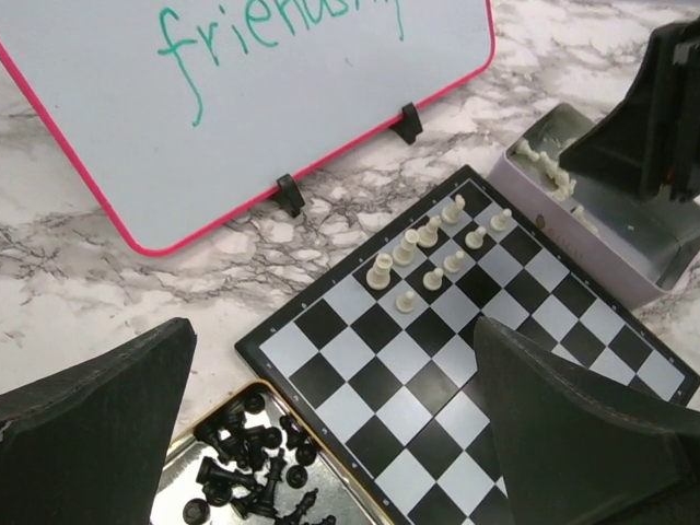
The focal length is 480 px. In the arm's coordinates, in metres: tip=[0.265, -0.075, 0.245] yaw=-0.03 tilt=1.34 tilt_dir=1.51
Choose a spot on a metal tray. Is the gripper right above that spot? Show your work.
Metal tray: at (342, 500)
Going straight down, the gripper lands at: (304, 421)
Error right in the image ≈ 0.031 m
Error up in the image ≈ -0.047 m
Image right, in the arm's axes = (cos(yaw), sin(yaw)) = (cos(-0.03), sin(-0.03)) = (1.000, -0.030)
Image up, in the arm's axes = (-sin(yaw), cos(yaw)) = (0.030, 1.000)
Move = error right × image right + error up × image up = 0.031 × (1.000, -0.030) + (-0.047) × (0.030, 1.000) = (0.030, -0.048) m
Target = tip + move = (0.265, -0.075) + (0.030, -0.048) = (0.295, -0.123) m
Length of the move = √(0.030² + (-0.048)²) = 0.057 m
Lined up (within 0.02 m)? 0.057 ≥ 0.02, so no
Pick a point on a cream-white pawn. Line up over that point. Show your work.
Cream-white pawn: at (378, 273)
Going straight down, the gripper lands at: (304, 421)
Error right in the image ≈ 0.055 m
Error up in the image ≈ 0.114 m
Image right, in the arm's axes = (cos(yaw), sin(yaw)) = (cos(-0.03), sin(-0.03)) = (1.000, -0.030)
Image up, in the arm's axes = (-sin(yaw), cos(yaw)) = (0.030, 1.000)
Move = error right × image right + error up × image up = 0.055 × (1.000, -0.030) + 0.114 × (0.030, 1.000) = (0.058, 0.112) m
Target = tip + move = (0.265, -0.075) + (0.058, 0.112) = (0.323, 0.037) m
Length of the move = √(0.058² + 0.112²) = 0.126 m
Lined up before moving (within 0.02 m)? 0.126 ≥ 0.02, so no
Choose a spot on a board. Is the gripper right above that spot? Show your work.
Board: at (198, 97)
Going straight down, the gripper lands at: (304, 421)
Error right in the image ≈ -0.091 m
Error up in the image ≈ 0.224 m
Image right, in the arm's axes = (cos(yaw), sin(yaw)) = (cos(-0.03), sin(-0.03)) = (1.000, -0.030)
Image up, in the arm's axes = (-sin(yaw), cos(yaw)) = (0.030, 1.000)
Move = error right × image right + error up × image up = -0.091 × (1.000, -0.030) + 0.224 × (0.030, 1.000) = (-0.084, 0.227) m
Target = tip + move = (0.265, -0.075) + (-0.084, 0.227) = (0.181, 0.152) m
Length of the move = √((-0.084)² + 0.227²) = 0.242 m
Lined up (within 0.02 m)? 0.242 ≥ 0.02, so no
